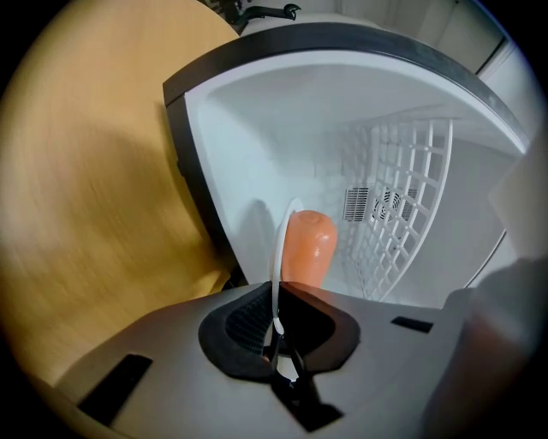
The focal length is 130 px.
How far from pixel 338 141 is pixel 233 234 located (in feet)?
0.82

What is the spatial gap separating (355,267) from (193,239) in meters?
0.39

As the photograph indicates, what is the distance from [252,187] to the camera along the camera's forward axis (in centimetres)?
13.4

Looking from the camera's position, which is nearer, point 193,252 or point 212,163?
point 212,163

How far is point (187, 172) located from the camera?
89 mm

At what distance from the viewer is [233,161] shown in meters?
0.10

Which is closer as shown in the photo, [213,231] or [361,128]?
[213,231]

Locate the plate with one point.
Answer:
(278, 256)

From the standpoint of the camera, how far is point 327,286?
0.29 m

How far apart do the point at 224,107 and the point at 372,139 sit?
0.27m

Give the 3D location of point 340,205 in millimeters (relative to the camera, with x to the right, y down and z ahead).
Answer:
(154, -32, 283)

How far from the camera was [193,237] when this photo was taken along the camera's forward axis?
121 millimetres

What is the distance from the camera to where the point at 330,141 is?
0.705 feet

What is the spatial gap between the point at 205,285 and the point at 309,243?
0.418 feet

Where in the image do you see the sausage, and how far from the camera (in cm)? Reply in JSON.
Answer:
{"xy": [307, 249], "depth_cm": 10.9}

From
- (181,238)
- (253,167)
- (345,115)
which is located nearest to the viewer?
(181,238)

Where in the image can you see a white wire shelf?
(402, 198)

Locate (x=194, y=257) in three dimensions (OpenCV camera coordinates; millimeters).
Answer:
(-85, 41, 122)

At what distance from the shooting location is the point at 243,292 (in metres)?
0.09

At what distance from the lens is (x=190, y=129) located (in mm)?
69
